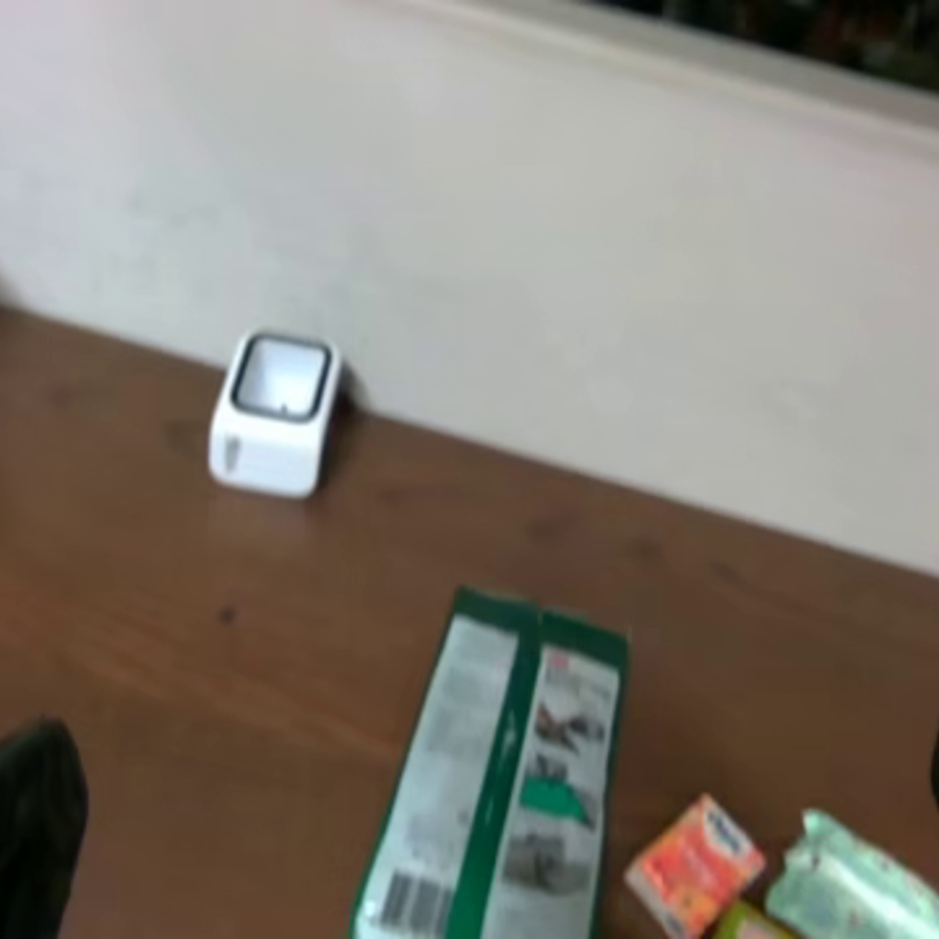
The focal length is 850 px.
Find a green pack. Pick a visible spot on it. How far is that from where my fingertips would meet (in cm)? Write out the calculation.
Where the fingertips would meet: at (486, 776), depth ≈ 9.5 cm
Green pack: at (486, 862), depth ≈ 49.4 cm
Ahead = object depth - fingertip depth = 49.4 - 9.5 = 39.9 cm
Right of the fingertips ≈ -0.1 cm
Down from the fingertips ≈ 19.7 cm
Distance = sqrt(ahead^2 + right^2 + down^2) = sqrt(39.9^2 + (-0.1)^2 + 19.7^2) = 44.5 cm
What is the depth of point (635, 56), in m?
0.589
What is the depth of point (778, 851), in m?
0.554
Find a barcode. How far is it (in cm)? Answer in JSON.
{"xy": [418, 898], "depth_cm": 47.1}
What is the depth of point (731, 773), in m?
0.594
